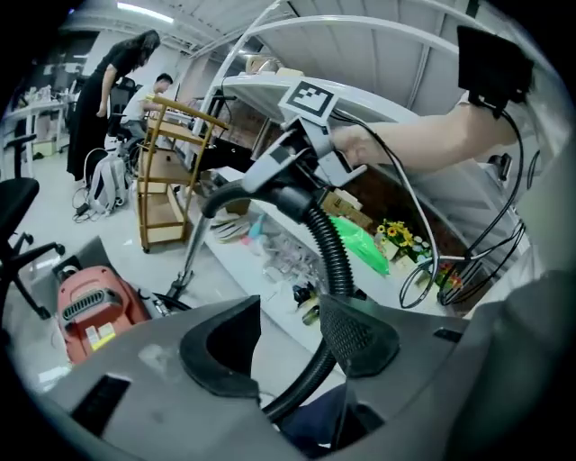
Input: If I'm looking through this camera, how far away is the point at (277, 280)?
Output: 0.68 meters
Input: Which of the point at (166, 248) or the point at (310, 340) is the shorter distance from the camera?
Output: the point at (310, 340)
Input: If you stretched a string from the point at (277, 280) straight to the point at (310, 340), how long would it be?
Output: 0.33 meters
Input: How far off is the point at (229, 138) from whoever took this picture?
Output: 1.35 meters
